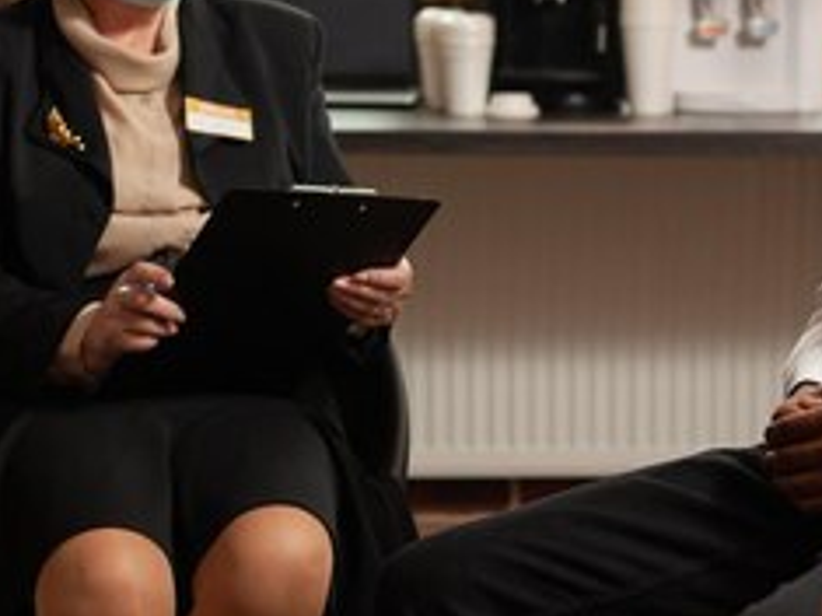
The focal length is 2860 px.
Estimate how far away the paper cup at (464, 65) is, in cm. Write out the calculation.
Endpoints: (467, 11), (467, 120)
Actual size ~ 16.4 cm
Apparent size = 120 - 11 = 109 px
Distance from the camera = focal length * actual size / apparent size = 2860 * 16.4 / 109 = 430.3 cm
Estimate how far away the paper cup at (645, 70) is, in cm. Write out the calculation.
Endpoints: (648, 22), (649, 119)
Actual size ~ 14.6 cm
Apparent size = sqrt((649 - 648)**2 + (119 - 22)**2) = 97 px
Distance from the camera = focal length * actual size / apparent size = 2860 * 14.6 / 97 = 430.5 cm
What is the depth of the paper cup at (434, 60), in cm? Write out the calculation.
Endpoints: (435, 7), (427, 110)
Actual size ~ 15.7 cm
Apparent size = sqrt((435 - 427)**2 + (110 - 7)**2) = 103 px
Distance from the camera = focal length * actual size / apparent size = 2860 * 15.7 / 103 = 435.9 cm
